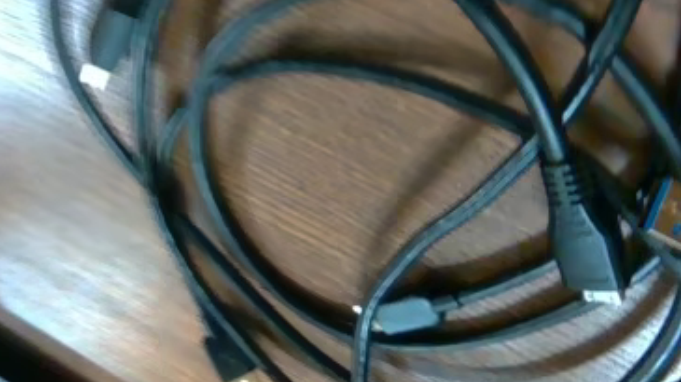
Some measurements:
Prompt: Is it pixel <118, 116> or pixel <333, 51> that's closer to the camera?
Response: The closer one is pixel <333, 51>.

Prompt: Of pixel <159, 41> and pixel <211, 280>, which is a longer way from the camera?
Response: The farther one is pixel <211, 280>.

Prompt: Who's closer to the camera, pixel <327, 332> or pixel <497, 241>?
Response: Pretty sure it's pixel <497, 241>.

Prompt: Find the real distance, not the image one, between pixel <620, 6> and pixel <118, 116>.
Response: It's about 0.156m.

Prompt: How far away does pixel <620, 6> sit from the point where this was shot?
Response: Pixel <620, 6> sits about 0.139m away.

